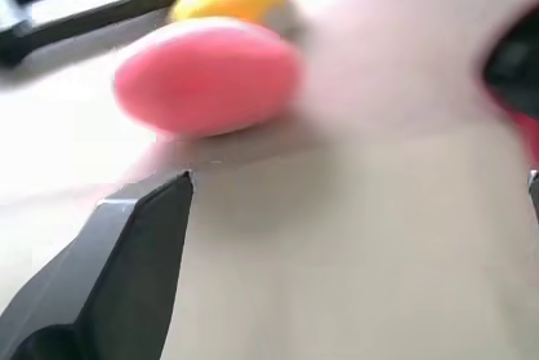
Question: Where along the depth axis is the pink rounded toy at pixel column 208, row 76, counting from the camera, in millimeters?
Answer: roughly 245 mm

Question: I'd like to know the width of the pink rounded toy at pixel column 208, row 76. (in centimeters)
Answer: roughly 5.8 cm

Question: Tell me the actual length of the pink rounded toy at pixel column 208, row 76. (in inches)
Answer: roughly 3.8 in

